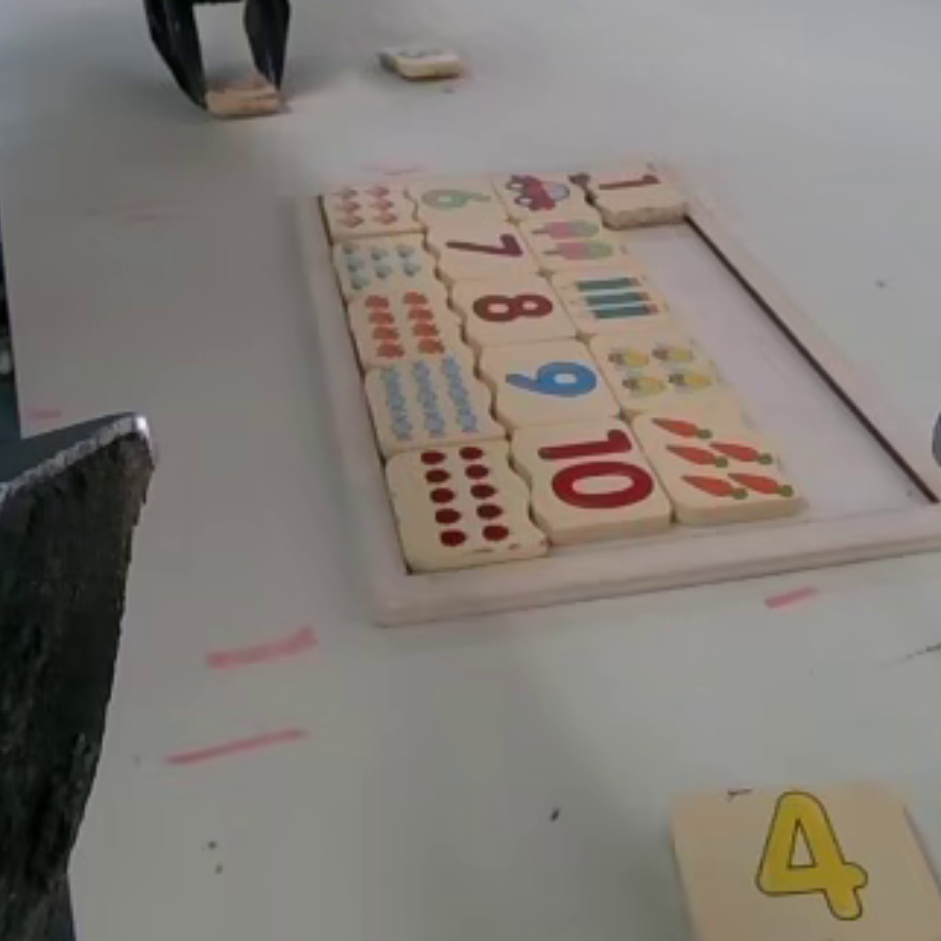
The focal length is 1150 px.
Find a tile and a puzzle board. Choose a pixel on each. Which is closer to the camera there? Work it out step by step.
Tile: pixel (588, 471), depth ~ 24.7 cm
Puzzle board: pixel (790, 404), depth ~ 27.4 cm
Comparison: 24.7 < 27.4
Closer to the camera: tile
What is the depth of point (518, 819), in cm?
18.0
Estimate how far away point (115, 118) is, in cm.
45.6
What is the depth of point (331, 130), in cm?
43.9
